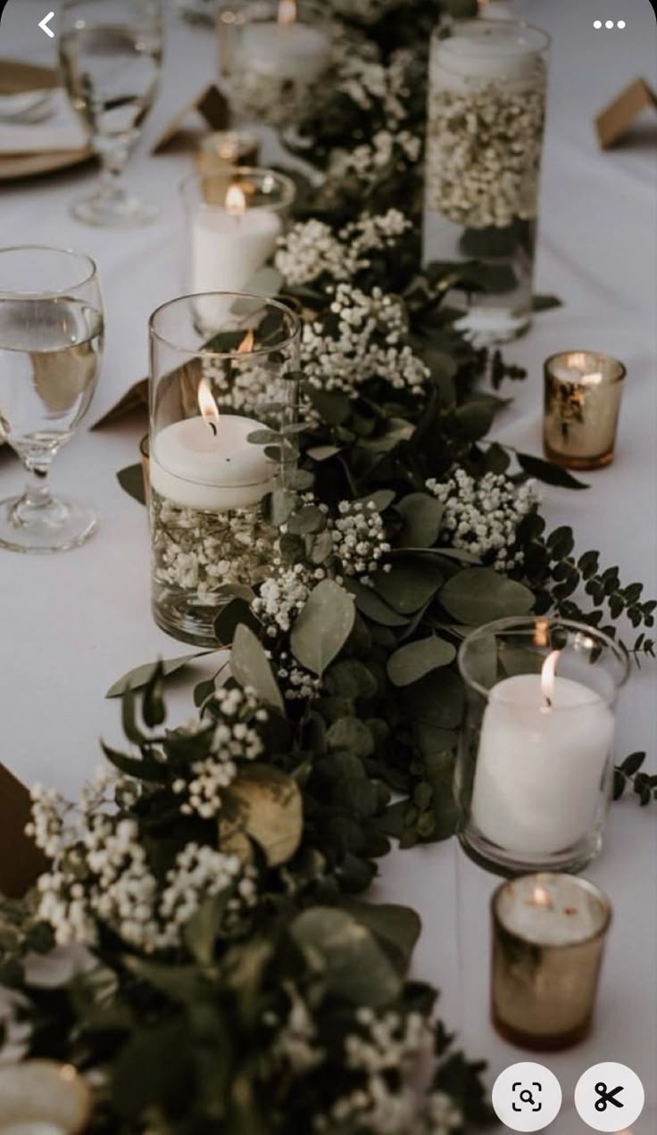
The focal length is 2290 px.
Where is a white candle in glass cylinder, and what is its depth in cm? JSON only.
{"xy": [540, 763], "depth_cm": 109.0}
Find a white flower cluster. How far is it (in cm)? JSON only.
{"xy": [121, 879], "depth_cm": 100.7}
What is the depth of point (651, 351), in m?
1.693
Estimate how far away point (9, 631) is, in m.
1.316
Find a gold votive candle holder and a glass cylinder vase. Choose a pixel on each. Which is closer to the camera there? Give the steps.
Gold votive candle holder: pixel (546, 958), depth ≈ 98.9 cm
Glass cylinder vase: pixel (218, 451), depth ≈ 128.4 cm
Depths: 98.9 < 128.4
Answer: gold votive candle holder
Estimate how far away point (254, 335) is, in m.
1.391
